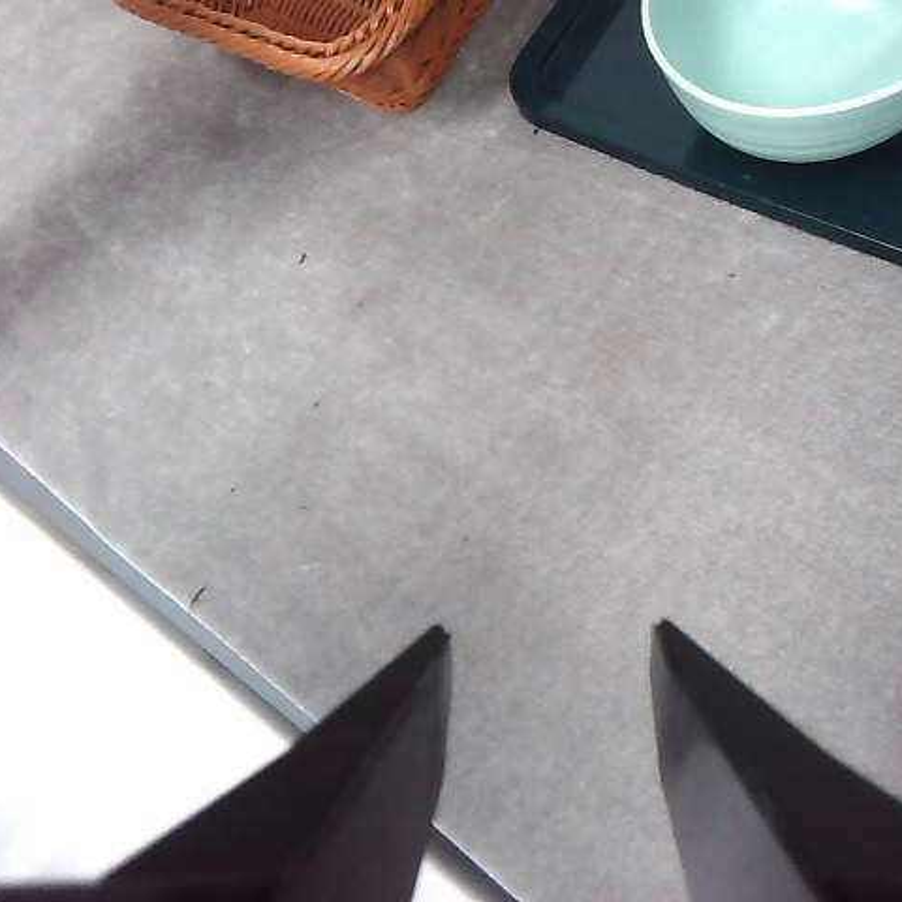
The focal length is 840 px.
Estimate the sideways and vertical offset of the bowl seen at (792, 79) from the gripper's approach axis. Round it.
right 10cm, then up 9cm
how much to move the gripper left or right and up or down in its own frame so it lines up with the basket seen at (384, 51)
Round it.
left 7cm, then up 10cm
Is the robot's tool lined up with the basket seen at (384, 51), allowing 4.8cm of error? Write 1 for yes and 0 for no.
0
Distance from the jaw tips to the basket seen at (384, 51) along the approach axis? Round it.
27cm
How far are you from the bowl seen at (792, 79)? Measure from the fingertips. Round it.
30cm
